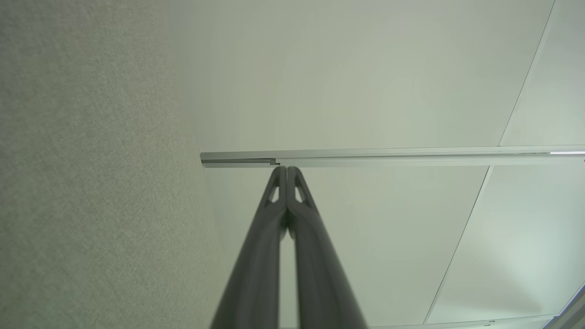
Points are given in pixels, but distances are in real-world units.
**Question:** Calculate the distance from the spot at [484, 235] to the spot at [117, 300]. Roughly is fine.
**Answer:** approx. 1.12 meters

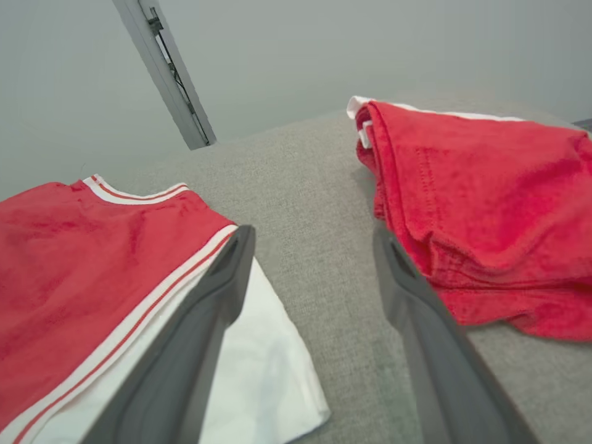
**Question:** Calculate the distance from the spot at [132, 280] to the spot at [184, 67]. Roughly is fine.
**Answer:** approx. 0.51 meters

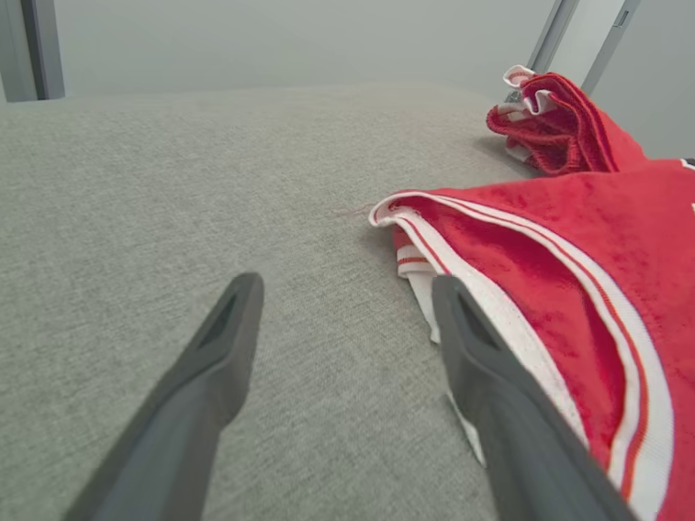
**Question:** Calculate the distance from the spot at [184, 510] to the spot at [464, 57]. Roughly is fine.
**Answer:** approx. 1.06 meters

